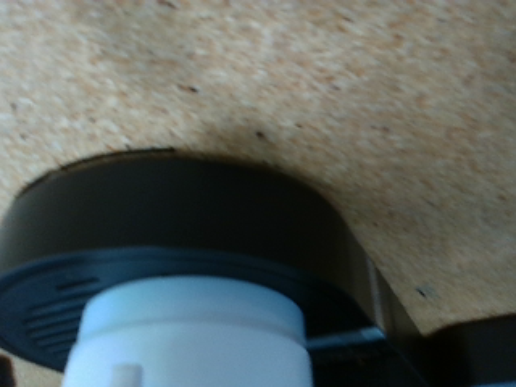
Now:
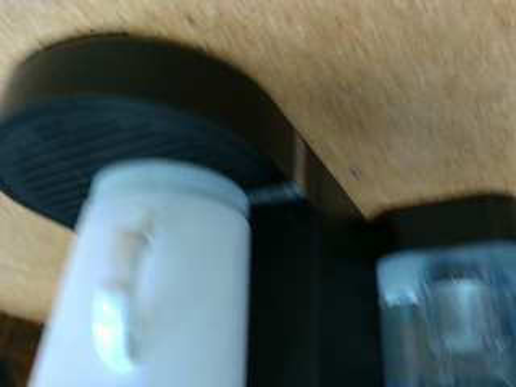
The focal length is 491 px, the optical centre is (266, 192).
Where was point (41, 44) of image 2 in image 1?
[57, 163]
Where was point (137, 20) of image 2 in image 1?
[190, 133]
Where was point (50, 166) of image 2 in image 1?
[61, 317]
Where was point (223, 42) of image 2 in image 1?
[295, 156]
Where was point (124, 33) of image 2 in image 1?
[171, 148]
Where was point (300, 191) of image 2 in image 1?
[382, 332]
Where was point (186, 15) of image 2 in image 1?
[255, 127]
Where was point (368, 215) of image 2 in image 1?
[426, 330]
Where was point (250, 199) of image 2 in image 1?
[314, 340]
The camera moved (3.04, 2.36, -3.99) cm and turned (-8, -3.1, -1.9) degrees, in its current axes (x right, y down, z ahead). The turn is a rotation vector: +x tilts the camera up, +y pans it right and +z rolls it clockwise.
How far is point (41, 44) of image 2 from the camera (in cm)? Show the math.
Match in image 1: (57, 163)
Lens distortion: small
Corrected for the turn = (57, 163) rotated by (8, 3.1, 1.9) degrees = (86, 88)
Parallax in x = 86 - 41 = 45 px
Pixels from centre = 86 - 266 = -180 px
Depth = (focal length * move right - pixels from centre * move ahead) / parallax = (491 * 3.04 - (-180) * (-3.99)) / 45 = (1492.64 - 718.2) / 45 = 774.44 / 45 = 17.2 cm
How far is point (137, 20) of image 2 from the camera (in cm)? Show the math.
Match in image 1: (190, 133)
Lens distortion: small
Corrected for the turn = (190, 133) rotated by (8, 3.1, 1.9) degrees = (219, 60)
Parallax in x = 219 - 137 = 82 px
Pixels from centre = 219 - 266 = -47 px
Depth = (focal length * move right - pixels from centre * move ahead) / parallax = (491 * 3.04 - (-47) * (-3.99)) / 82 = (1492.64 - 187.53) / 82 = 1305.11 / 82 = 15.9 cm
